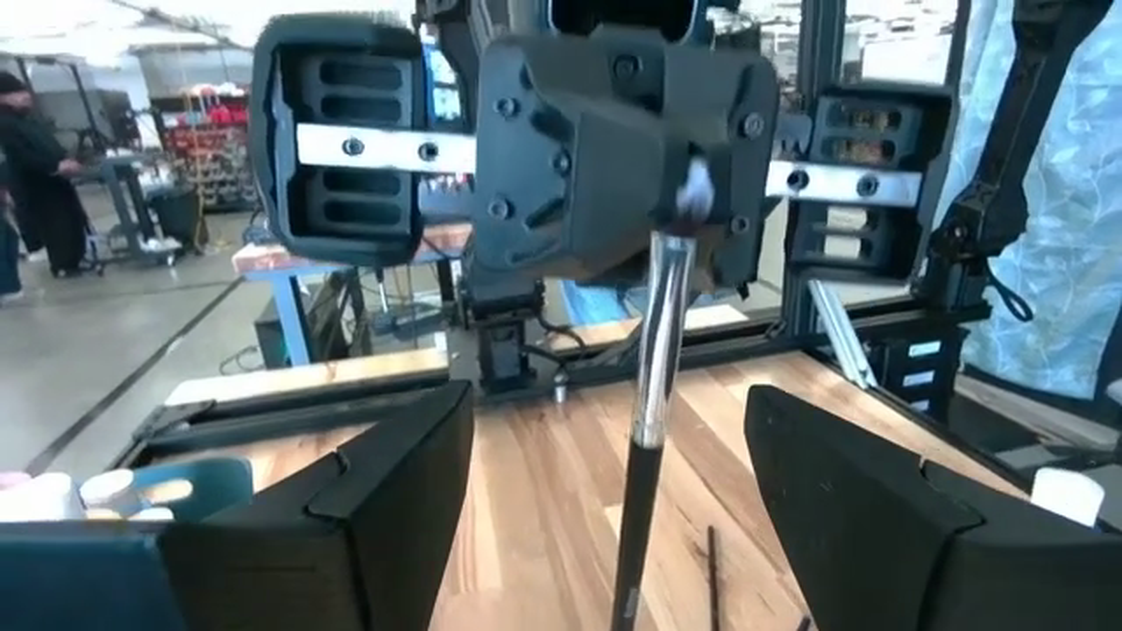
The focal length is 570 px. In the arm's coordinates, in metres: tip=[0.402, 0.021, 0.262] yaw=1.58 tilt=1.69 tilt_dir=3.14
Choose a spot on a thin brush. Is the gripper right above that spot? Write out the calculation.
Thin brush: at (653, 379)
Going straight down, the gripper lands at: (617, 419)
Error right in the picture ≈ 0.006 m
Error up in the picture ≈ -0.013 m (measured in the arm's xy plane; from this camera angle, the point appears above the landing spot)
Picture right, in the arm's axes = (cos(yaw), sin(yaw)) = (cos(1.58), sin(1.58)) = (-0.009, 1.000)
Picture up, in the arm's axes = (-sin(yaw), cos(yaw)) = (-1.000, -0.009)
Move = error right × picture right + error up × picture up = 0.006 × (-0.009, 1.000) + (-0.013) × (-1.000, -0.009) = (0.013, 0.006) m
New position = tip + move = (0.402, 0.021) + (0.013, 0.006) = (0.415, 0.027) m
Length of the move = √(0.013² + 0.006²) = 0.014 m
Lined up (within 0.02 m)? 0.014 < 0.02, so yes
